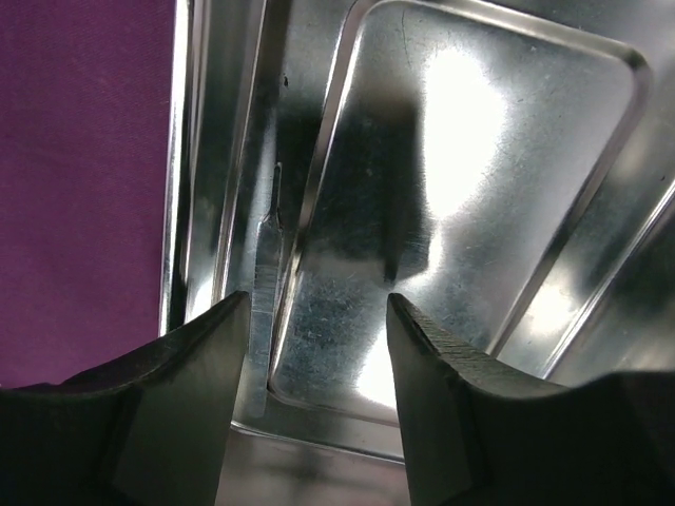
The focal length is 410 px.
Operator: In which direction and by how much should the end effector translate sideways to align with the cloth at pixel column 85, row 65? [cm] No need to be exact.
Robot: left by 7 centimetres
Operator: Along the gripper's pointing direction, would the cloth lie beyond a 9 centimetres advance? Write 1 for yes and 0 for no.
Robot: 0
